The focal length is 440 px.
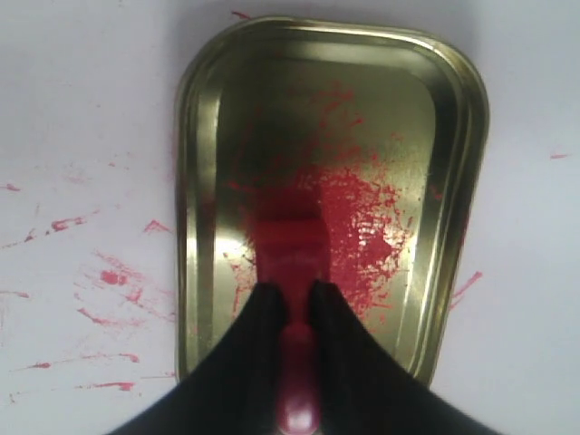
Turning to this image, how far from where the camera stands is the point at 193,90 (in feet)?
0.375

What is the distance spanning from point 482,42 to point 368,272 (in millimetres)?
72

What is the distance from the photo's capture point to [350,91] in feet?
0.389

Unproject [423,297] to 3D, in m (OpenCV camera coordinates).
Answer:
(0.043, 0.032, 0.142)

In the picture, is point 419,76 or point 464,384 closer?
point 419,76

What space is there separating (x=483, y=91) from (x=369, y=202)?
0.042 m

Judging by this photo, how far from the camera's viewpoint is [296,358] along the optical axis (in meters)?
0.102

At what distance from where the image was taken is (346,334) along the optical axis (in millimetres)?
88

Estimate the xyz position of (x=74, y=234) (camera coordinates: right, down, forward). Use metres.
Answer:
(-0.061, 0.011, 0.129)

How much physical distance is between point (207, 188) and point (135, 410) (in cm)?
8.4

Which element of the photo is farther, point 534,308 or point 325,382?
point 534,308

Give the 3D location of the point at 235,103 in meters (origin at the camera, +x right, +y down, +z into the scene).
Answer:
(-0.014, -0.024, 0.117)

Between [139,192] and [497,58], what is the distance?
0.104 m

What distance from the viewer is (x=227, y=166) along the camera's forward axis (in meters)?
0.123

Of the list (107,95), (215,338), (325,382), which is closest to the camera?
(325,382)

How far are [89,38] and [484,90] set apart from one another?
0.101 m

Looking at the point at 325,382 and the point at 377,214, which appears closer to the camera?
the point at 325,382

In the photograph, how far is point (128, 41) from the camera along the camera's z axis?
11.2 centimetres

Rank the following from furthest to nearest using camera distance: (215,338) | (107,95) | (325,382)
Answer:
(215,338), (107,95), (325,382)

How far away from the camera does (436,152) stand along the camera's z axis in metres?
0.126

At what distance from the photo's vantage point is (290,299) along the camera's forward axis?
11.2 cm

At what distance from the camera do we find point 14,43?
11.0 cm
